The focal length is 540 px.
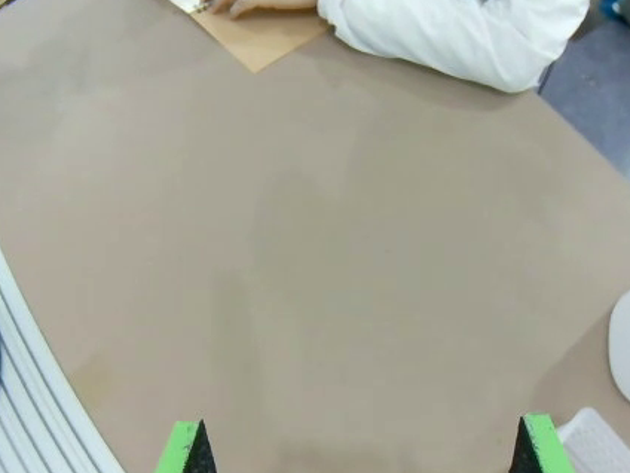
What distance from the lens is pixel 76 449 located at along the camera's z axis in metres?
0.568

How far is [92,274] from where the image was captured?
1.679ft

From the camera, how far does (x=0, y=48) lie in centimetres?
65.7

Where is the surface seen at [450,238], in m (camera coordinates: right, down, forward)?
(0.133, 0.001, 0.519)

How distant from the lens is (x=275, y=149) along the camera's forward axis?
0.564 meters

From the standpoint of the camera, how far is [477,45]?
539 mm

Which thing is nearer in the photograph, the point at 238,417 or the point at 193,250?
the point at 238,417

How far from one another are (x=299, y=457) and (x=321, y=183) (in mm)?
266

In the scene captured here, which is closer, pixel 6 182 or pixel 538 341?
pixel 538 341

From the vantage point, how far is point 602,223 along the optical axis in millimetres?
525

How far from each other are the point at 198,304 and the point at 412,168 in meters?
0.255

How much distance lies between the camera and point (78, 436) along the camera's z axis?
1.883ft

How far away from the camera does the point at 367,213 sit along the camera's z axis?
53.2 cm

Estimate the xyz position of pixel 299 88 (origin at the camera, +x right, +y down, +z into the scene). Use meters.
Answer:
(-0.020, -0.167, 0.598)

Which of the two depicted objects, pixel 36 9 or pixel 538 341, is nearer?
pixel 538 341

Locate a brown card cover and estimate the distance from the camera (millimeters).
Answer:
(257, 42), 629 millimeters

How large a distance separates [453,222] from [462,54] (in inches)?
7.41

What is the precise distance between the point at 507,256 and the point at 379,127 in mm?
194
